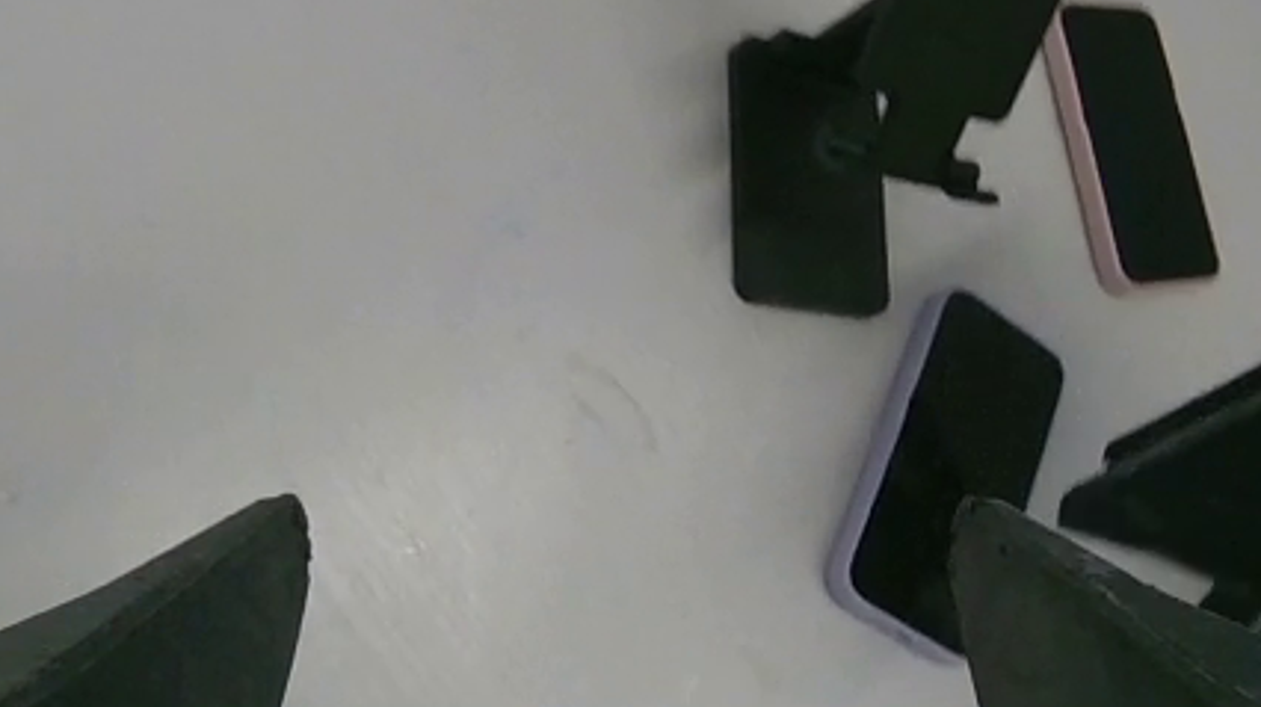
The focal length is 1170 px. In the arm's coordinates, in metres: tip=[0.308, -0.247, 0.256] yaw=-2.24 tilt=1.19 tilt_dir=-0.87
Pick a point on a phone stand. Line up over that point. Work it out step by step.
Phone stand: at (806, 202)
Where the gripper would land: (288, 626)
Error right in the picture ≈ 0.190 m
Error up in the picture ≈ 0.174 m
Picture right, in the arm's axes = (cos(yaw), sin(yaw)) = (cos(-2.24), sin(-2.24)) = (-0.620, -0.784)
Picture up, in the arm's axes = (-sin(yaw), cos(yaw)) = (0.784, -0.620)
Move = error right * picture right + error up * picture up = 0.190 * (-0.620, -0.784) + 0.174 * (0.784, -0.620) = (0.019, -0.257) m
Target = tip + move = (0.308, -0.247) + (0.019, -0.257) = (0.327, -0.504) m
Distance to move = sqrt(0.019^2 + (-0.257)^2) = 0.258 m
Lined up already (within 0.02 m)? 0.258 >= 0.02, so no
